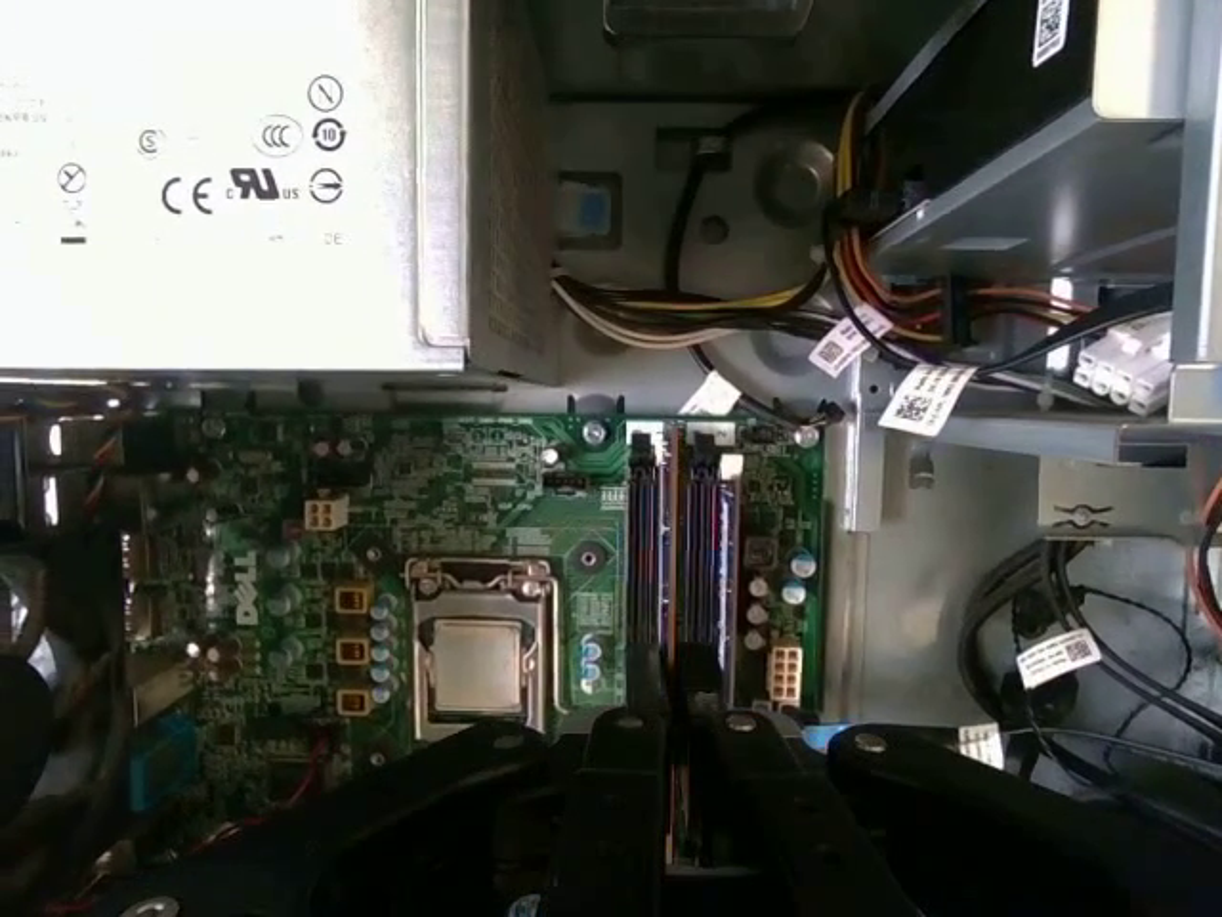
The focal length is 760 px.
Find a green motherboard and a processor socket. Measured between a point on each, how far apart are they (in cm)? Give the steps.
Green motherboard: at (367, 581), depth ≈ 26.2 cm
Processor socket: at (485, 612), depth ≈ 26.0 cm
Gap across the image ≈ 4.3 cm
Depth gap = 26.2 - 26.0 = 0.2 cm
Straight-line distance = sqrt(gap across the image^2 + depth gap^2) = sqrt(4.3^2 + 0.2^2) = 4.3 cm
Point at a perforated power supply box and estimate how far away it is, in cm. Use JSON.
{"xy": [270, 186], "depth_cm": 11.3}
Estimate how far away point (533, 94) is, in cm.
20.2
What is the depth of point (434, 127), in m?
0.112
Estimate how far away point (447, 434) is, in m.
0.259
